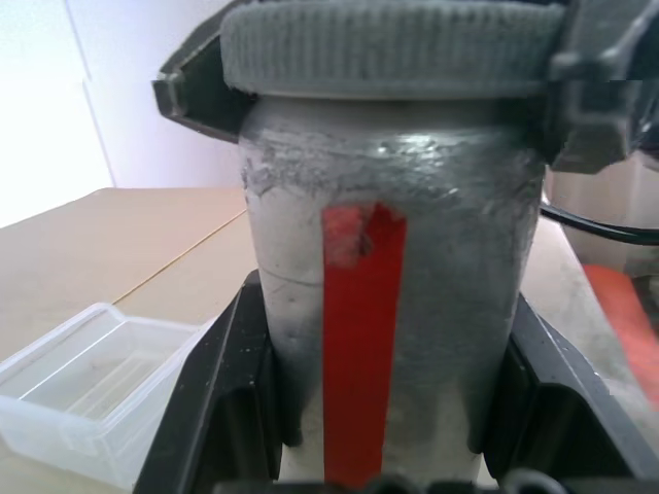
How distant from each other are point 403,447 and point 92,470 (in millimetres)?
191

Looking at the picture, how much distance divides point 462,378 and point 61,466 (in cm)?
22.2

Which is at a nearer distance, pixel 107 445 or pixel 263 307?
pixel 263 307

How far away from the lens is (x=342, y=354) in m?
0.057

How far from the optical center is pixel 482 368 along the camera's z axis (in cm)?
6.1

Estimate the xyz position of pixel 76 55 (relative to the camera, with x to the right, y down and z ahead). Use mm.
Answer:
(-478, -367, 758)

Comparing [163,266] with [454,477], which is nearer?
[454,477]

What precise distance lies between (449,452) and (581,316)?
0.803ft

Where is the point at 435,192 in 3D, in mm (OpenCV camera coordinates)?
(14, -7, 53)

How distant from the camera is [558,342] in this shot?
0.065 metres

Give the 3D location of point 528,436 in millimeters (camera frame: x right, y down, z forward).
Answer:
(31, 29, 62)

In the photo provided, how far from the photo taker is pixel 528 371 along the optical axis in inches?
2.37

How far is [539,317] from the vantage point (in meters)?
0.070

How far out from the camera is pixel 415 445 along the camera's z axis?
64 mm

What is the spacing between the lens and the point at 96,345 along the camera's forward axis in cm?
27.4

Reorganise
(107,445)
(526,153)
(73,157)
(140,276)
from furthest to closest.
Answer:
(73,157), (140,276), (107,445), (526,153)

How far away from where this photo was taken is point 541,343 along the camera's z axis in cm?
6.4

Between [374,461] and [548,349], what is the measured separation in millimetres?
33

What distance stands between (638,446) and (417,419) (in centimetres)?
2.9

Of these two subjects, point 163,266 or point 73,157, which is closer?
point 163,266

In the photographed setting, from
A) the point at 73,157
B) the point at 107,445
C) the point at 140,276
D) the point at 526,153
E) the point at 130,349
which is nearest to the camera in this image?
the point at 526,153

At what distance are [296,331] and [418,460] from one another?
0.100 ft

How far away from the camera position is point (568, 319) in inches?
10.35
